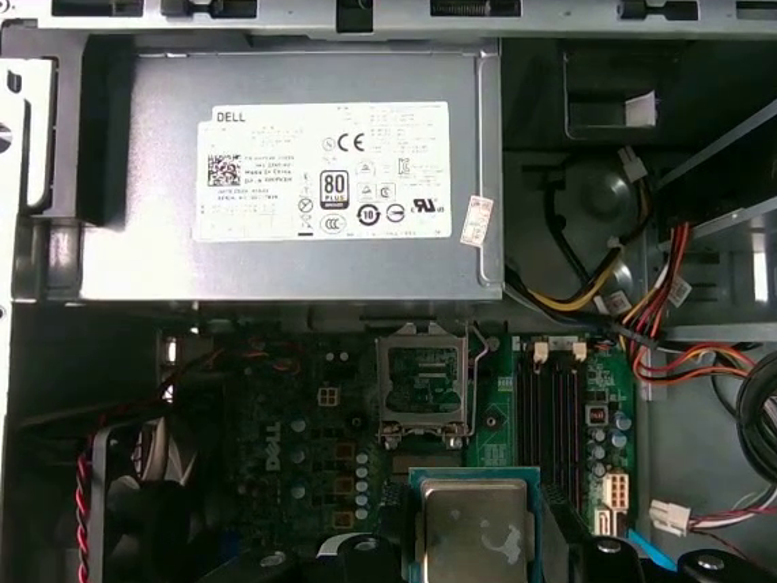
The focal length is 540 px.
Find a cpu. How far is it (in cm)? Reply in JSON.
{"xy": [474, 534], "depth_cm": 15.2}
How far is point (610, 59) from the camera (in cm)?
16.8
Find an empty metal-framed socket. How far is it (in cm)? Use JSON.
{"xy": [421, 382], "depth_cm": 29.8}
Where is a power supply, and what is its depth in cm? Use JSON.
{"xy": [272, 172], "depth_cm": 16.5}
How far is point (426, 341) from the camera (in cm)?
28.4
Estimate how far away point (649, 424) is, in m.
0.312
